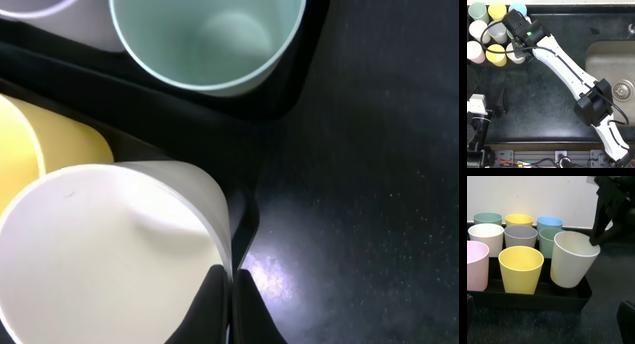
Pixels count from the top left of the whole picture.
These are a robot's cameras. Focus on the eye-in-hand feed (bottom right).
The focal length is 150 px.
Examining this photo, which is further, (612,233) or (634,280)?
(634,280)

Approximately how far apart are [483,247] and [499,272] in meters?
0.073

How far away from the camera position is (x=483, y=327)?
236 mm

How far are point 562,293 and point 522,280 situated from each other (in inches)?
4.41

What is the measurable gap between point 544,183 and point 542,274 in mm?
306

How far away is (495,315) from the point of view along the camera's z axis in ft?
0.845

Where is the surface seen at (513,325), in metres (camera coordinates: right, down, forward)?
(-0.063, 0.110, 0.247)

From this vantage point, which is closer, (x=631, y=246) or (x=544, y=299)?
(x=544, y=299)

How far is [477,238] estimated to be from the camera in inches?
12.14

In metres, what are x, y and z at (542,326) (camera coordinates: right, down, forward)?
(-0.015, 0.113, 0.255)

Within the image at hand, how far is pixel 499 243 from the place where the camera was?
347mm

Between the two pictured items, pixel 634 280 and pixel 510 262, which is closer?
pixel 510 262

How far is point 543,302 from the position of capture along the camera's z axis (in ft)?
0.898

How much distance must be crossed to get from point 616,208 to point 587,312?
0.645 ft

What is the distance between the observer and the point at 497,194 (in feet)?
1.536

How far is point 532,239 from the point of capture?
0.344 meters

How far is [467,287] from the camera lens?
26.0cm

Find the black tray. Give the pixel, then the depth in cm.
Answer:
(532,299), 26.8 cm
